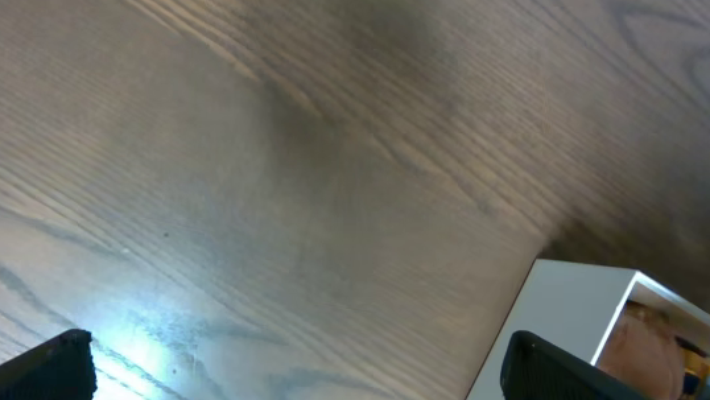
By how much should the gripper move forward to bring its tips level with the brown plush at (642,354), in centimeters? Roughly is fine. 16 cm more.
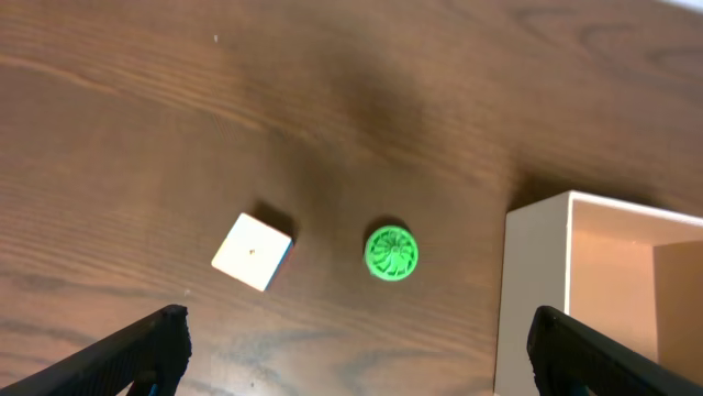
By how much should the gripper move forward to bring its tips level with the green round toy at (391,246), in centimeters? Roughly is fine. 22 cm more.
